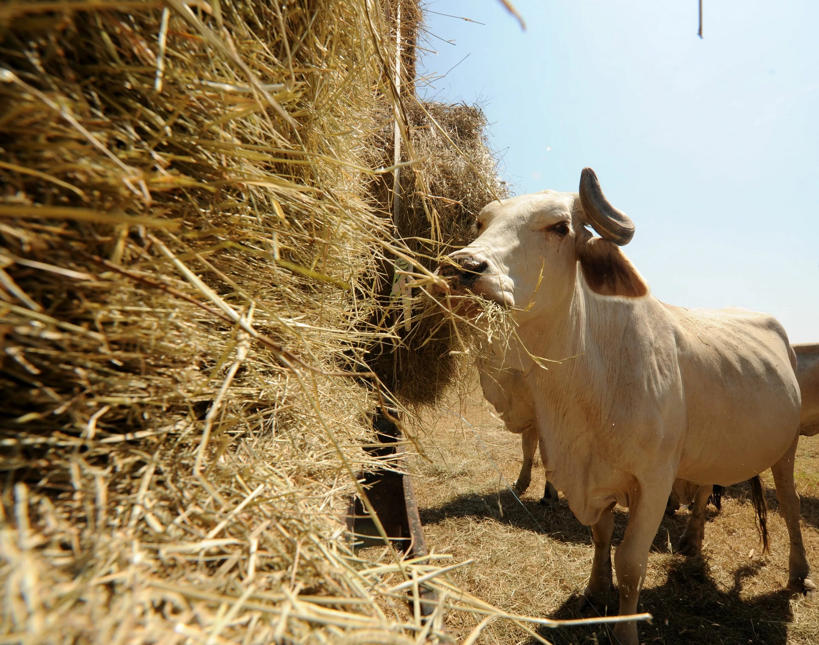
Of the white cow at 515,416 and point 632,467, the camera is closer to point 632,467.
The scene depth at point 187,152 is 92.8 centimeters.
Of point 79,235 and point 224,104, the one farther from the camera is point 224,104.
